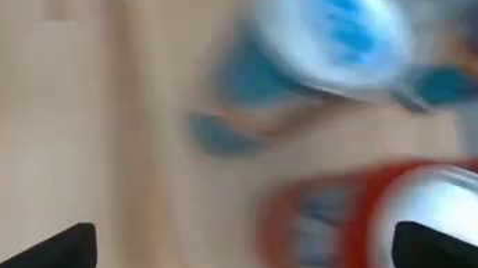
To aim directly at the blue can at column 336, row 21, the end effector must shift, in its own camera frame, up.
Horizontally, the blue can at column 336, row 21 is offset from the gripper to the right.
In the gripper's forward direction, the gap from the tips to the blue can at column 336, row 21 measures 42 millimetres.
